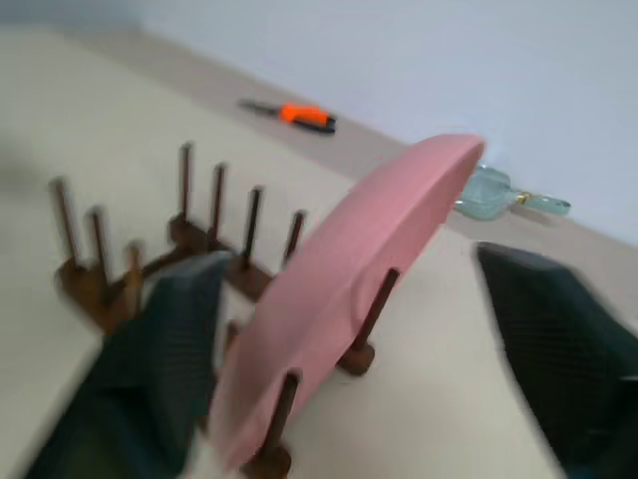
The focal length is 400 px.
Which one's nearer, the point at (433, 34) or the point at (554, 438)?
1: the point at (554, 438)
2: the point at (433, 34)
1

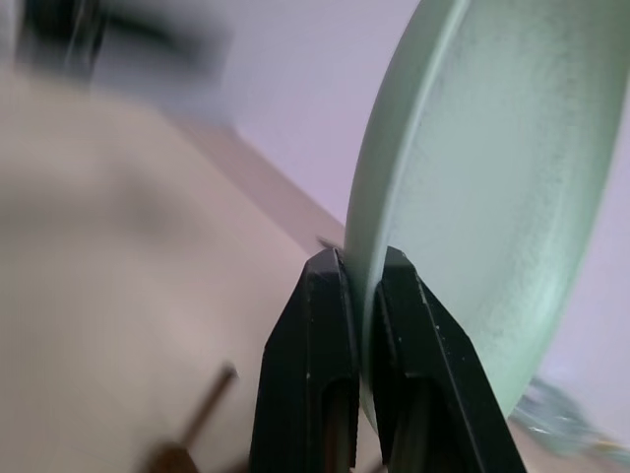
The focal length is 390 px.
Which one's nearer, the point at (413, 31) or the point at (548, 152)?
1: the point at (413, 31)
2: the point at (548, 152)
1

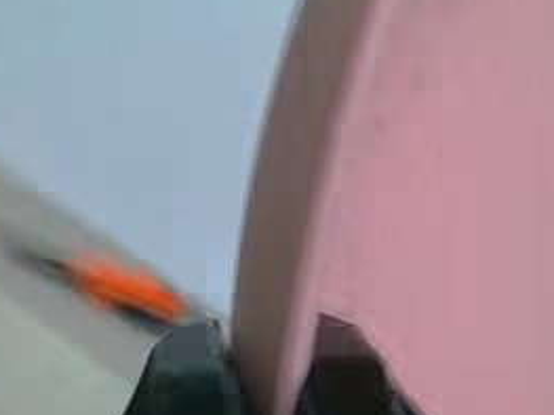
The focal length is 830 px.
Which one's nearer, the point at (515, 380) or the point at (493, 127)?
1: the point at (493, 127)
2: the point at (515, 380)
1

